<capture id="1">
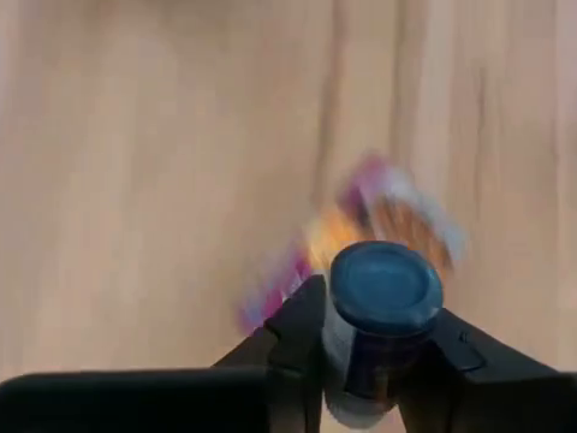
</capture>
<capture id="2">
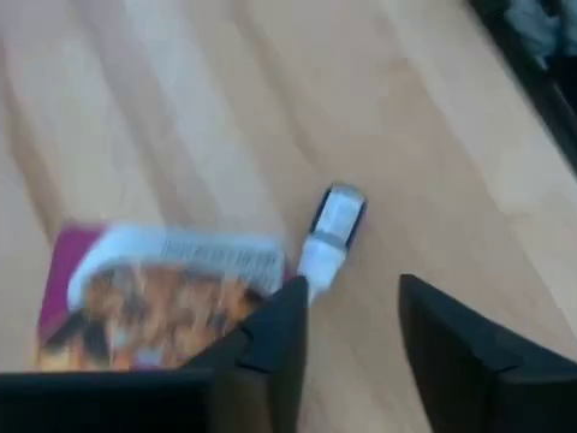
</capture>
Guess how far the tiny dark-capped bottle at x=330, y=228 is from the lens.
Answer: about 156 millimetres
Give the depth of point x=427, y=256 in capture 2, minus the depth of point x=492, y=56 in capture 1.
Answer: -123 millimetres
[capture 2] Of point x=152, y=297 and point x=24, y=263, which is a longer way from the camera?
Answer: point x=24, y=263
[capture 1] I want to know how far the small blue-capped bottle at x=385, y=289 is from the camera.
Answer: about 66 millimetres
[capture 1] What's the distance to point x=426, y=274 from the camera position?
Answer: about 68 millimetres
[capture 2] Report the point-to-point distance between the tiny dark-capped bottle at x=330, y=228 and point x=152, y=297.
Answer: about 71 millimetres
